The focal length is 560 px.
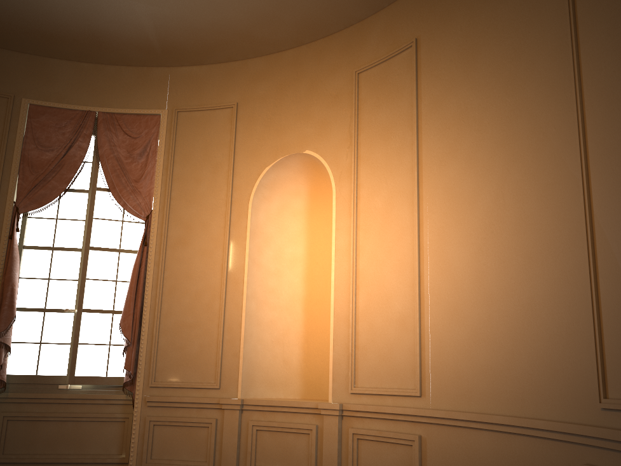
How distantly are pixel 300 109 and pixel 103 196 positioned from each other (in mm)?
2221

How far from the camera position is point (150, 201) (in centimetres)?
575

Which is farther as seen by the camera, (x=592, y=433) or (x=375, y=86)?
(x=375, y=86)

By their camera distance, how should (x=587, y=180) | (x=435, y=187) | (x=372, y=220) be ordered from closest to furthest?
(x=587, y=180) → (x=435, y=187) → (x=372, y=220)

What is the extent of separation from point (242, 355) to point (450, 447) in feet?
7.05

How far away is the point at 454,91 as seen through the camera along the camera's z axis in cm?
412

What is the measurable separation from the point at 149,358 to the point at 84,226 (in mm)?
1552

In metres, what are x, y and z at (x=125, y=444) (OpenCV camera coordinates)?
(-1.76, 2.02, 5.37)

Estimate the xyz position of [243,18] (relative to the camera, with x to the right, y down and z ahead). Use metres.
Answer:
(-0.61, -1.95, 5.25)

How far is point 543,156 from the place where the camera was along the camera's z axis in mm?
3177

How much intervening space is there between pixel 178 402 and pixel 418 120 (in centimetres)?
326

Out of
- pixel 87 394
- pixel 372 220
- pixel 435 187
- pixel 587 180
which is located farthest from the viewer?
pixel 87 394

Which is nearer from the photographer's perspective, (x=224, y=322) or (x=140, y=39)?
(x=224, y=322)

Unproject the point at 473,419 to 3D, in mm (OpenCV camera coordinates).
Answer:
(1005, 1151, 3405)

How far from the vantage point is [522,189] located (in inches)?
131

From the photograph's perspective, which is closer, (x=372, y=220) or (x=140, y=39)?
(x=372, y=220)

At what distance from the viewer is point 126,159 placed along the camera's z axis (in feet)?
19.3

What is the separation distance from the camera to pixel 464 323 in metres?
3.67

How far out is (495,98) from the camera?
3.70m

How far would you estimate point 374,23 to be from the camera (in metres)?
5.07

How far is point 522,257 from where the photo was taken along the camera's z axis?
326cm

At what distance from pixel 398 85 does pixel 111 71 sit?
319cm

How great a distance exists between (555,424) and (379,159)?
257 centimetres
